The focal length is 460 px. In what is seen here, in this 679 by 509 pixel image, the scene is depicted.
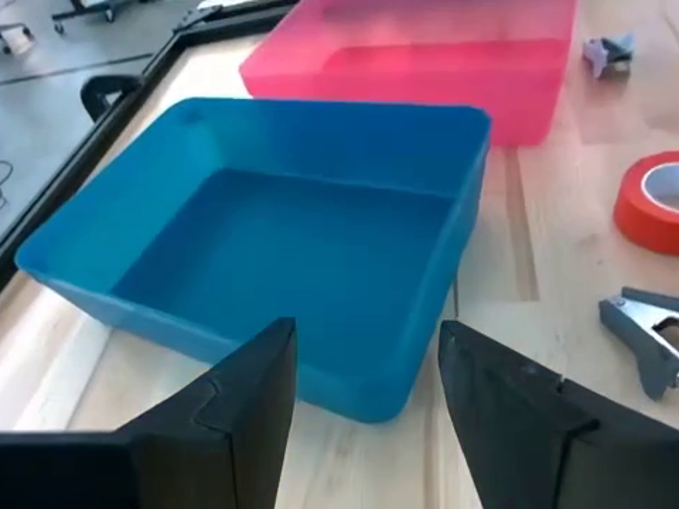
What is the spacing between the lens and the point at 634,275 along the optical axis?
25.3 cm

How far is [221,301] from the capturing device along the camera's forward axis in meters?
0.305

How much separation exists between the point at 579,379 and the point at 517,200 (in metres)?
0.129

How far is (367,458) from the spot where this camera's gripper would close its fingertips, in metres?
0.135

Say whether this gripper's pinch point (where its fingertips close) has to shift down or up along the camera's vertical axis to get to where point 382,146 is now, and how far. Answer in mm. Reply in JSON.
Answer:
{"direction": "up", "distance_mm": 94}

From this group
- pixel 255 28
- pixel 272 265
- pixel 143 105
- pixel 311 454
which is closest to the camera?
pixel 311 454

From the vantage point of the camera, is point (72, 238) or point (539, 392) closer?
point (539, 392)

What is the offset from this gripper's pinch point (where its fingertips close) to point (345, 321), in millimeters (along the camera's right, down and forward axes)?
(-3, 20, 164)

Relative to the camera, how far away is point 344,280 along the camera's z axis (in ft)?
0.961

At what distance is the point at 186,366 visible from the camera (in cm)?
27.8

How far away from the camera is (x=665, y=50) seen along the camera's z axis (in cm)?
38.6

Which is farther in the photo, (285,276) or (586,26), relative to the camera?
(586,26)

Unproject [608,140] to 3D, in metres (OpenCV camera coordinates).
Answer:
(0.190, -0.081, 0.328)

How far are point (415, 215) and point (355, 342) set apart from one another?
0.103m

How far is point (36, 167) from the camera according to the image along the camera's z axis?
245.5 cm

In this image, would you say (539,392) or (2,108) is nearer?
(539,392)

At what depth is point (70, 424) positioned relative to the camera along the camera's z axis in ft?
0.885

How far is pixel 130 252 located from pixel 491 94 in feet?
0.945

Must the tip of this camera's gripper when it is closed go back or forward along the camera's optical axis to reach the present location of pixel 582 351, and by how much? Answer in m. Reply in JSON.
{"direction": "forward", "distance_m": 0.121}

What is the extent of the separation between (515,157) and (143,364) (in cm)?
29.4

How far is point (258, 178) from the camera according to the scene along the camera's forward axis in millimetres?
384

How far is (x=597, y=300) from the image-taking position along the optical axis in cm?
24.7

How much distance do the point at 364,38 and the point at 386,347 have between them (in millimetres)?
384

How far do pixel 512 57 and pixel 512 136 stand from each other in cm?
13.6

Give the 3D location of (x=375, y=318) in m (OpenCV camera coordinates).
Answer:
(0.021, 0.038, 0.269)

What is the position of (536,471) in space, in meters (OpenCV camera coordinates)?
(0.028, 0.031, 0.066)

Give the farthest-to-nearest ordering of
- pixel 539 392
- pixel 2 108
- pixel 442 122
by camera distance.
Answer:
pixel 2 108, pixel 442 122, pixel 539 392
